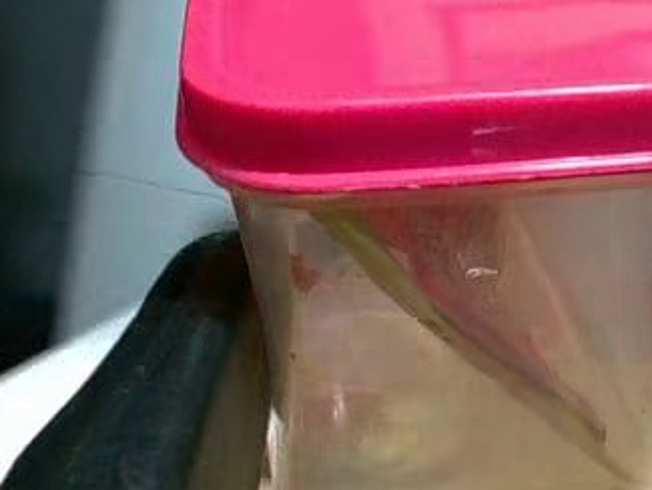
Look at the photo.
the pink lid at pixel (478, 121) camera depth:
7 cm
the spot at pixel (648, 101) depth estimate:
7 cm
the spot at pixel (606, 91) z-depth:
7 cm
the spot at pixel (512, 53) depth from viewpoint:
7 cm
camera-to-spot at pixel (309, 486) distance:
11 cm
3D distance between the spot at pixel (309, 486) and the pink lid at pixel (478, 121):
6 cm
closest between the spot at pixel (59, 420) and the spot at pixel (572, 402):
the spot at pixel (59, 420)
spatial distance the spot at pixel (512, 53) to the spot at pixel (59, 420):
5 cm
